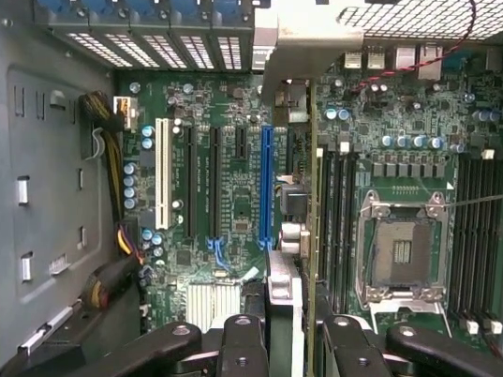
Width-wise, the empty CPU socket comes in at 1.9 inches.
Relative to the camera, the empty CPU socket sits at a depth of 12.2 inches.
